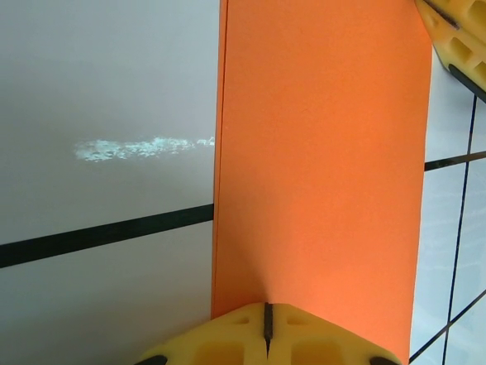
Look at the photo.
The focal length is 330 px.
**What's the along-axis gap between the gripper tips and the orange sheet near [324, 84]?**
Approximately 3cm

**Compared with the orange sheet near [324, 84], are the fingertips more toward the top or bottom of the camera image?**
Bottom

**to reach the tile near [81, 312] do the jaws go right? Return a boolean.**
False

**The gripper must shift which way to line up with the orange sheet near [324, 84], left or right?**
Right

